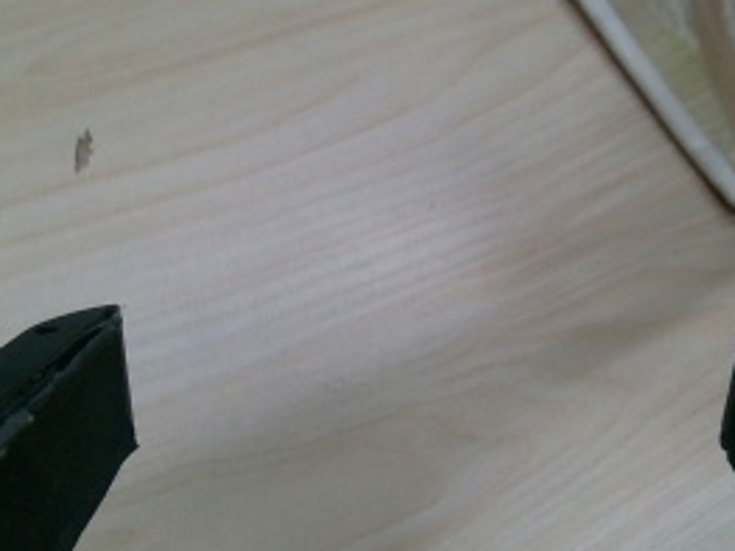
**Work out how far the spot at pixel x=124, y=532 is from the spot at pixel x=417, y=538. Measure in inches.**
3.3 inches

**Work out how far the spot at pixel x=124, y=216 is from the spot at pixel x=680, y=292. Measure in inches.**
7.5 inches

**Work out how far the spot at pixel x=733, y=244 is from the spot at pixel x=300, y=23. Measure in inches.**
7.1 inches

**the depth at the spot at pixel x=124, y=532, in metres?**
0.167 metres

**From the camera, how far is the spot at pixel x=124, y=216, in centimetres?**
20.1 centimetres

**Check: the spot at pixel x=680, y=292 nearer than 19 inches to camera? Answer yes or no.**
yes

